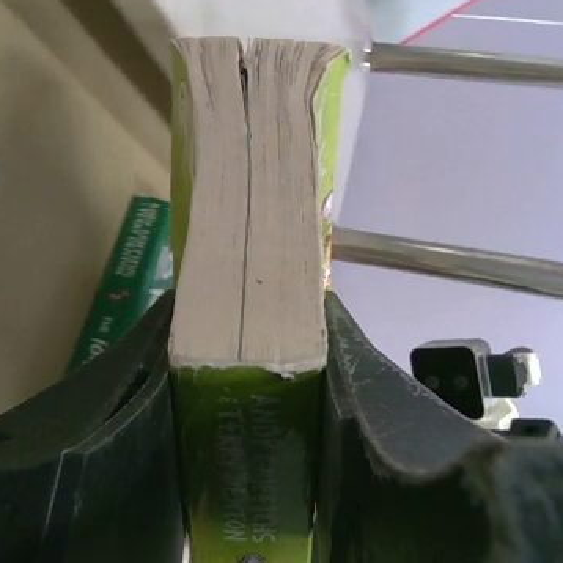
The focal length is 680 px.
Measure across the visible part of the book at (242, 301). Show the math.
Physical size ≈ 2.4 cm
Edge pixels: (177, 298), (323, 305)
Apparent size = √((323 − 177)² + (305 − 298)²) = 146 px
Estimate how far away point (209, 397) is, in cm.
10.2
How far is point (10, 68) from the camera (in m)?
0.244
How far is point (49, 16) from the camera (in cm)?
26.0
